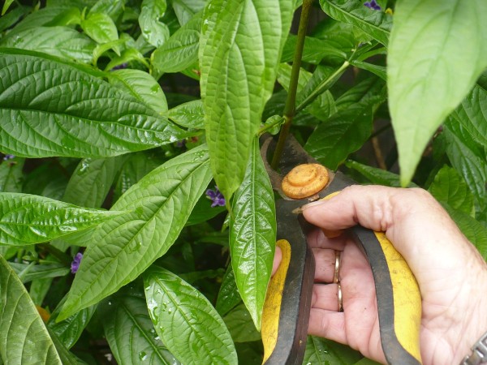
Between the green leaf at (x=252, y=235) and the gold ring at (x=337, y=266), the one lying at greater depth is the gold ring.
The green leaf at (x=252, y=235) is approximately 2 centimeters in width.
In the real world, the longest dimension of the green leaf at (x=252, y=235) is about 9 centimeters.
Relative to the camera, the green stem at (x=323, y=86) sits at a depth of 46 centimeters.
